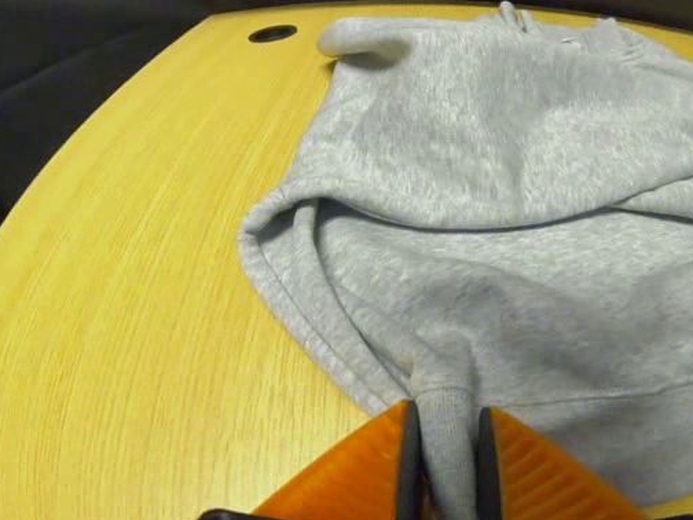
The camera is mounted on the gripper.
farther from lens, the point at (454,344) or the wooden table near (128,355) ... The wooden table near (128,355)
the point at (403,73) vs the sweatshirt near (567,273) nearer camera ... The sweatshirt near (567,273)
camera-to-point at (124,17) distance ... 44.1 cm
